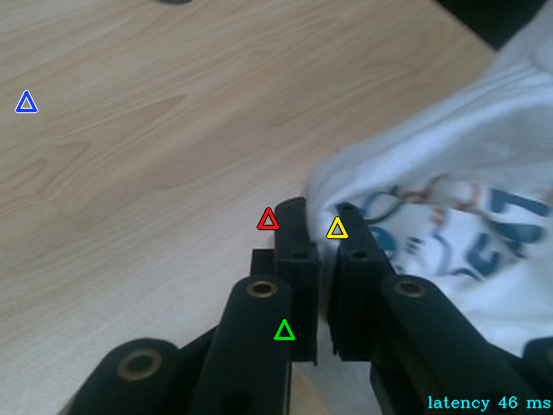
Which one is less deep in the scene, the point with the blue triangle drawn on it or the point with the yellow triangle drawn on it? Pretty sure it's the point with the yellow triangle drawn on it.
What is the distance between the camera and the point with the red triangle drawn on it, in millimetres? The camera is 235 mm from the point with the red triangle drawn on it.
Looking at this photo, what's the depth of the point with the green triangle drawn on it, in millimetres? Close to 61 mm.
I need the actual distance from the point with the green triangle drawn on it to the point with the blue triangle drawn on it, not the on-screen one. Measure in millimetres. Around 243 mm, point to point.
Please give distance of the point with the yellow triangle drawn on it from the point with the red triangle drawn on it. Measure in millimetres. 146 mm
